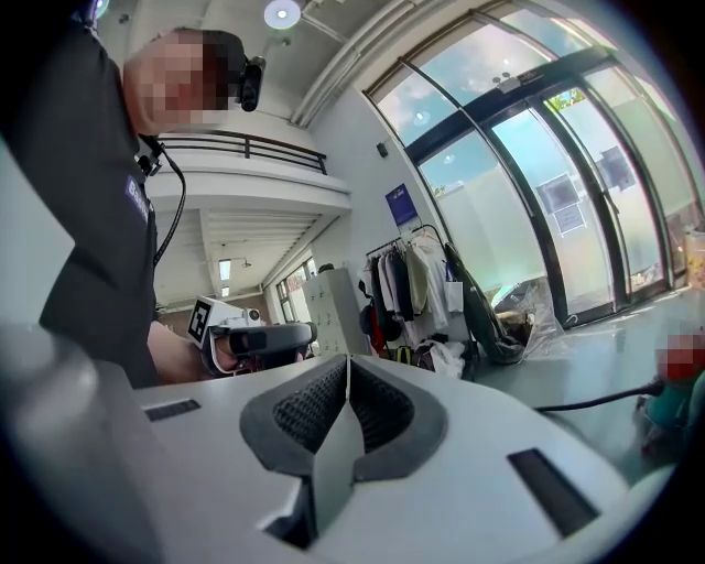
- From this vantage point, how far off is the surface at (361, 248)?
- about 8.0 ft
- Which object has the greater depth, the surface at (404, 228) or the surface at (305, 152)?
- the surface at (305, 152)
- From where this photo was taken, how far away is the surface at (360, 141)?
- about 6.9 ft
